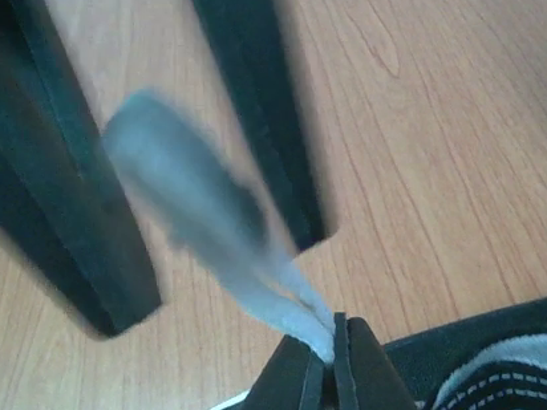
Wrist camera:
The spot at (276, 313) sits 3 in from the camera.
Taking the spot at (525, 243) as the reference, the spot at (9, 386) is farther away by 3 in.
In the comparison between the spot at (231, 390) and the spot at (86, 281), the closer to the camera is the spot at (86, 281).
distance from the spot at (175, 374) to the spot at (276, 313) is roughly 6 in
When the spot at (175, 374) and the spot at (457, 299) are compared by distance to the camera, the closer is the spot at (457, 299).
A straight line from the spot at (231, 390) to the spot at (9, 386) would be 5 in long.
